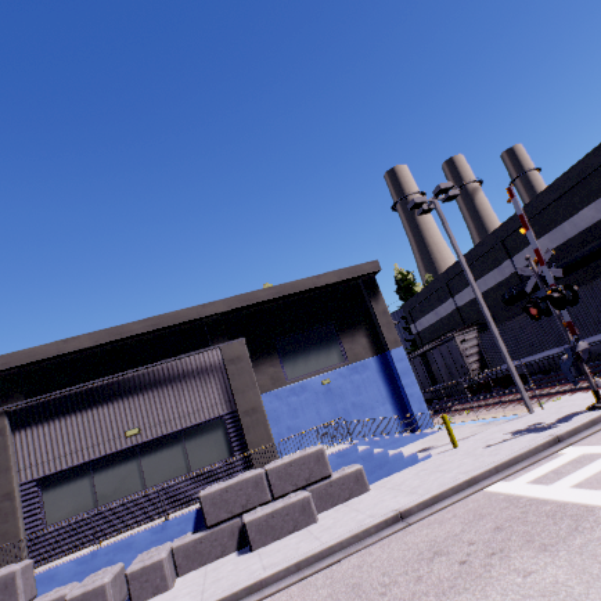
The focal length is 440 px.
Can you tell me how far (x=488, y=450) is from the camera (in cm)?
1333

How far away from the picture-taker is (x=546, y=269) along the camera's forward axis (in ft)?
45.1

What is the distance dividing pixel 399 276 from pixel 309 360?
29.9 meters

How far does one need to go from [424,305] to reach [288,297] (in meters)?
22.5

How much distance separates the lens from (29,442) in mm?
15822

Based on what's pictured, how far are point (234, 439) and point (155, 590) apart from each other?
216 inches

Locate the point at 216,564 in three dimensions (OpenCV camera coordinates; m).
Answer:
(-2.18, 7.14, 12.69)

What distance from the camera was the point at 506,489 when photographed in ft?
32.7

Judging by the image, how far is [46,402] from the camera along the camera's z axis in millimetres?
16261

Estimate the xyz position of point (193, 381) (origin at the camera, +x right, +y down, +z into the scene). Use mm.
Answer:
(-3894, 3008, 17180)

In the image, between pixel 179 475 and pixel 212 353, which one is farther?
pixel 212 353

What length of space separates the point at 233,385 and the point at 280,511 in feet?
17.9

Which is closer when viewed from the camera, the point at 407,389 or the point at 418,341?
the point at 407,389

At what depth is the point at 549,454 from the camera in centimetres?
1117

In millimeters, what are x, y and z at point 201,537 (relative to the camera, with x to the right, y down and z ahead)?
(-2711, 6714, 13256)

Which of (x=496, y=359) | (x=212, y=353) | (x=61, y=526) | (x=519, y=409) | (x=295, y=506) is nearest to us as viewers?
(x=295, y=506)

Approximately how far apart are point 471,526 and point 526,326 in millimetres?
19427

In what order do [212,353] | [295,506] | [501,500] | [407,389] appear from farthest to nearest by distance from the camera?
[407,389] → [212,353] → [295,506] → [501,500]

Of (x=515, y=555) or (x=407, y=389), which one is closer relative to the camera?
(x=515, y=555)

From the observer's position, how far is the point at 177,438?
1663cm

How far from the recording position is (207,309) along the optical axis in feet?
83.9

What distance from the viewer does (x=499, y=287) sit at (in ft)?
109

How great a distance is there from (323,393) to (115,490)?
1277 cm
